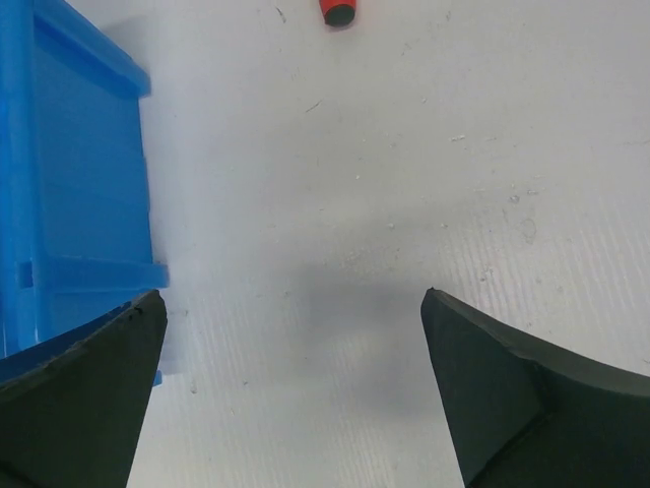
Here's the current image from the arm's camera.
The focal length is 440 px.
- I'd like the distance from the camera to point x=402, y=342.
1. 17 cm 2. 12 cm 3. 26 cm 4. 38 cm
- 3
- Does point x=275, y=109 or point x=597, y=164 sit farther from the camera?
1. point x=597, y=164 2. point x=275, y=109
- 2
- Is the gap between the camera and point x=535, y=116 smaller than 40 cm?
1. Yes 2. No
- 1
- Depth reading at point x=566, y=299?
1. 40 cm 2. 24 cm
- 2
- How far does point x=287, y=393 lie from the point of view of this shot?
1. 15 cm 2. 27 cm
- 2
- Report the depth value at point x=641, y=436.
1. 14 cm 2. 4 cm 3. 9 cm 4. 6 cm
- 4
